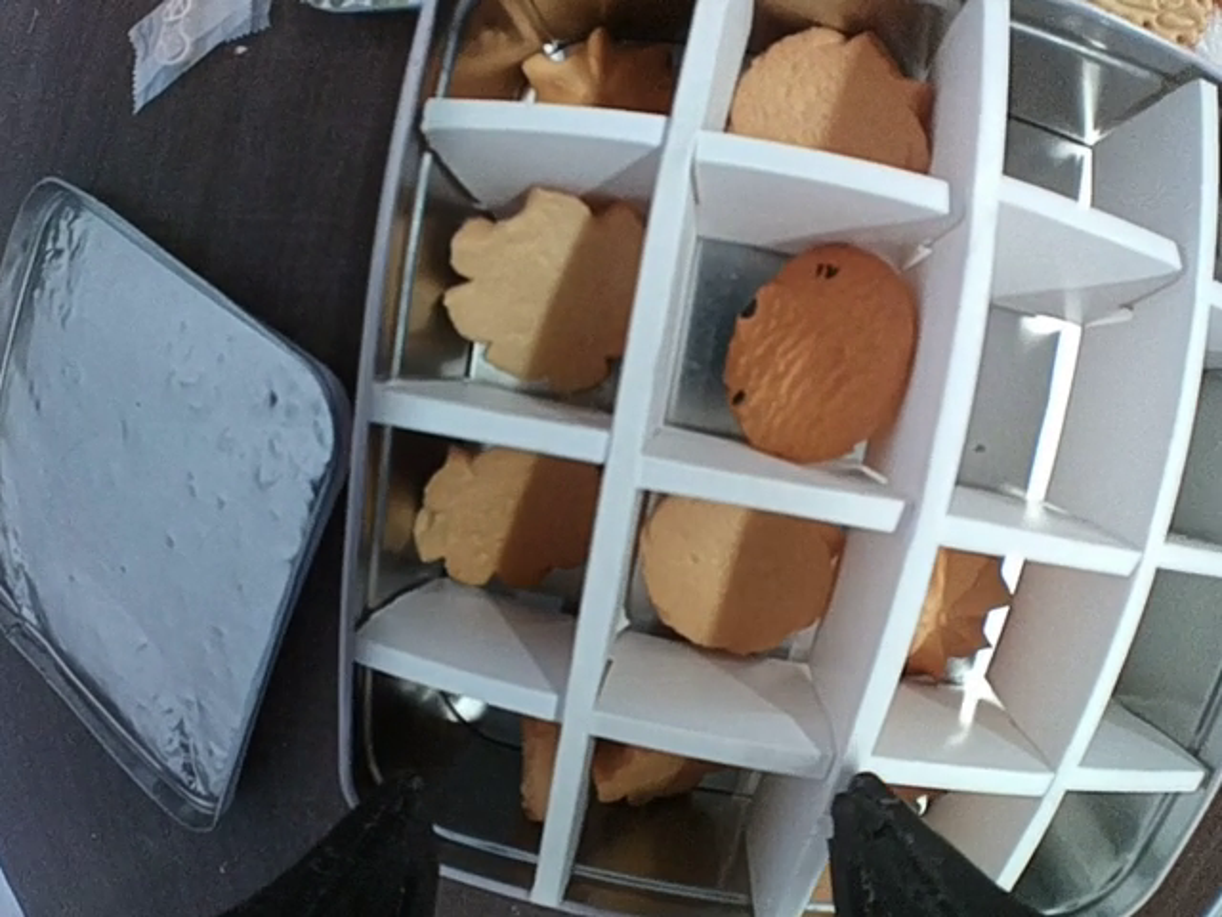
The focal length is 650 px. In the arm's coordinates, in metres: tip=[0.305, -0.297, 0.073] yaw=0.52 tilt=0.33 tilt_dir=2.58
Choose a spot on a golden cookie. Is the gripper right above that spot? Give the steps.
Golden cookie: at (545, 297)
Spot straight below the gripper: (676, 654)
Offset right in the picture ≈ -0.024 m
Offset up in the picture ≈ 0.083 m
Picture right, in the arm's axes = (cos(yaw), sin(yaw)) = (cos(0.52), sin(0.52)) = (0.868, 0.497)
Picture up, in the arm's axes = (-sin(yaw), cos(yaw)) = (-0.497, 0.868)
Move = offset right × picture right + offset up × picture up = -0.024 × (0.868, 0.497) + 0.083 × (-0.497, 0.868) = (-0.062, 0.060) m
Target = tip + move = (0.305, -0.297) + (-0.062, 0.060) = (0.243, -0.237) m
Distance to move = √((-0.062)² + 0.060²) = 0.086 m
Lined up (within 0.02 m)? 0.086 ≥ 0.02, so no
